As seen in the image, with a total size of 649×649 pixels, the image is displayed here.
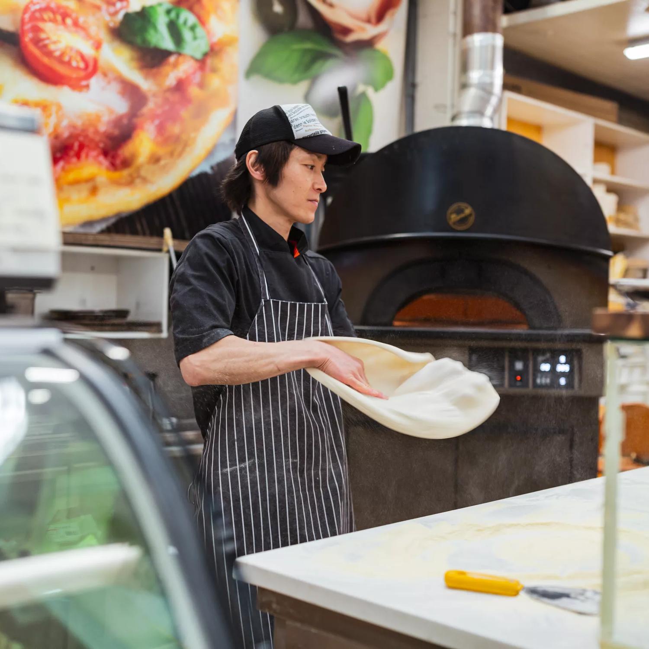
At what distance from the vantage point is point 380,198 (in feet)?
9.63

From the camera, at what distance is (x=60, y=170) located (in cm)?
298

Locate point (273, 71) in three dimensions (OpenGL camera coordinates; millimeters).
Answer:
(-244, 1212, -3662)

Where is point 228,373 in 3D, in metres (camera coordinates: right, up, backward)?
(-0.17, -0.09, -1.37)

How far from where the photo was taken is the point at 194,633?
62 cm

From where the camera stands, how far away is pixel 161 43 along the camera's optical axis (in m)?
3.23

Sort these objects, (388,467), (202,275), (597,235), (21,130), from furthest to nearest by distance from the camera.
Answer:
(597,235) > (388,467) > (202,275) > (21,130)

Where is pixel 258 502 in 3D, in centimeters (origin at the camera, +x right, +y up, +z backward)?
(-12, -33, -142)

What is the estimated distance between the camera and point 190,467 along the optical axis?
0.82m

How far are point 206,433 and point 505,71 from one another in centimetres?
387

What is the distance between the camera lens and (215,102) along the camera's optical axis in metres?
3.42

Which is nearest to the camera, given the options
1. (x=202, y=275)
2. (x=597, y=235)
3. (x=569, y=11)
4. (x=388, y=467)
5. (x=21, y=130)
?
(x=21, y=130)

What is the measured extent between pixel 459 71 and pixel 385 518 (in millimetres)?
2564

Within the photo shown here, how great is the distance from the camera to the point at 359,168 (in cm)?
303

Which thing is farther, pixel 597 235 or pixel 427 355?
pixel 597 235

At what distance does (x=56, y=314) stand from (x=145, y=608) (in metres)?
2.26

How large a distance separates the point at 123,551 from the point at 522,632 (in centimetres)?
38

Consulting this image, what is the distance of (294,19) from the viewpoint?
374cm

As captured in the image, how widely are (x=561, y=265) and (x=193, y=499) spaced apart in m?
1.95

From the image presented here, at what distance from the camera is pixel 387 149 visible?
3.02 meters

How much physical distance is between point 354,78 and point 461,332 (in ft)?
6.62

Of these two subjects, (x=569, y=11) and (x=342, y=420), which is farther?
(x=569, y=11)

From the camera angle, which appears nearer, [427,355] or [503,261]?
[427,355]
